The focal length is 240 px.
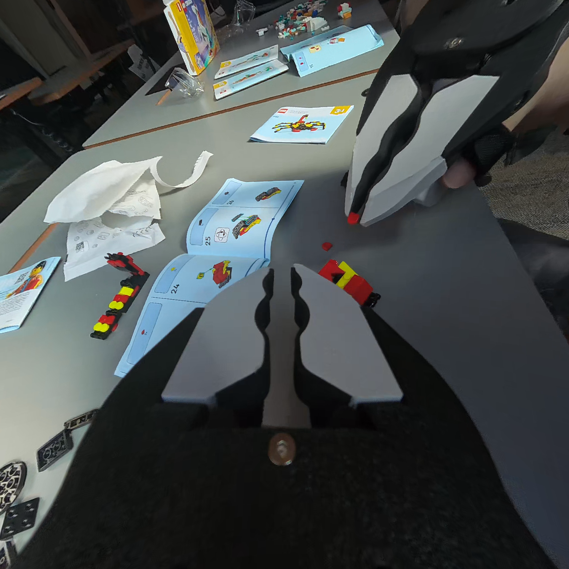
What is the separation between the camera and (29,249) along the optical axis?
1.211 ft

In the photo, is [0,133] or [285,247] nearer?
[285,247]

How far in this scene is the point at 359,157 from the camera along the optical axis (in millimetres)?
164

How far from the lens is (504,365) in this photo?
5.59 inches

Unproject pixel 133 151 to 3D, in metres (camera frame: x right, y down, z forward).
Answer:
(-0.313, -0.275, 0.495)

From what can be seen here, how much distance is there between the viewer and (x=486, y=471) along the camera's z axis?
0.163 ft

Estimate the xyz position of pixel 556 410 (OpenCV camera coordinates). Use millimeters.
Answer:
(143, 66, 126)

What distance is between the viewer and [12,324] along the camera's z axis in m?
0.27

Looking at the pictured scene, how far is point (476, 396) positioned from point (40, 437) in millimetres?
315

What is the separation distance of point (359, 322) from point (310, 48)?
2.182ft

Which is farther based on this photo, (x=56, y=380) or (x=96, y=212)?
(x=96, y=212)

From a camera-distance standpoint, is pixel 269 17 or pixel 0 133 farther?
pixel 0 133

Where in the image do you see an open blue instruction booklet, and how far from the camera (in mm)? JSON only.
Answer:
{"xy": [234, 215], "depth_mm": 261}

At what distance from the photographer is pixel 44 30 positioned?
353.9 centimetres

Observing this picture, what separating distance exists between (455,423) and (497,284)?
160 millimetres

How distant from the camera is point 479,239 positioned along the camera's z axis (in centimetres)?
19.2

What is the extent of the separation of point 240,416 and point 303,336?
0.11 metres

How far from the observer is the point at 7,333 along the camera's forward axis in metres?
0.27
